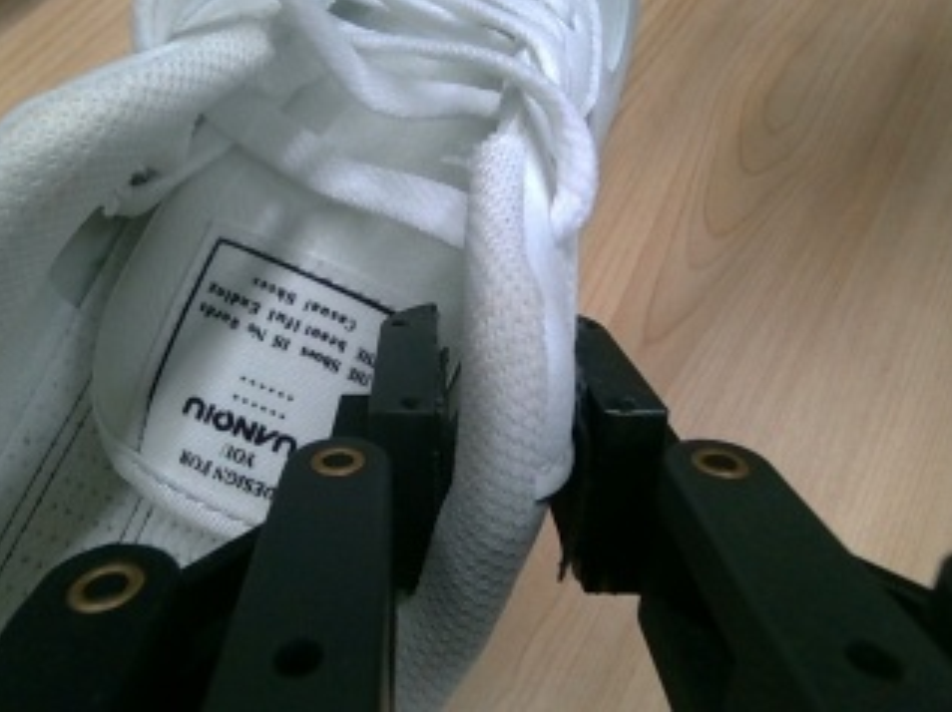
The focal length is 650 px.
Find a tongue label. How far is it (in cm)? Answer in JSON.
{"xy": [273, 336], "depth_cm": 10.1}
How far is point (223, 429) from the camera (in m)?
0.10
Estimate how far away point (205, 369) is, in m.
0.10
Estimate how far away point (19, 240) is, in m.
0.08
